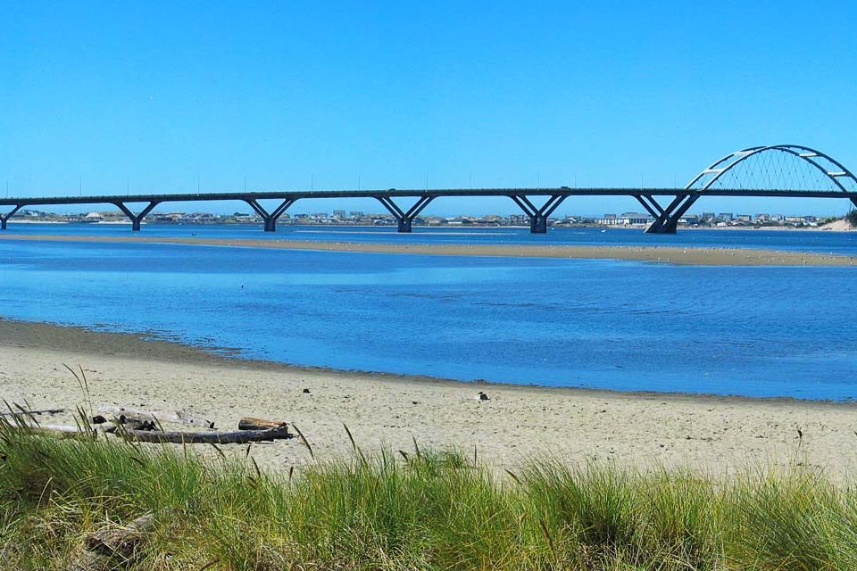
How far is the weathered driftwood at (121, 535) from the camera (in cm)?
519.1
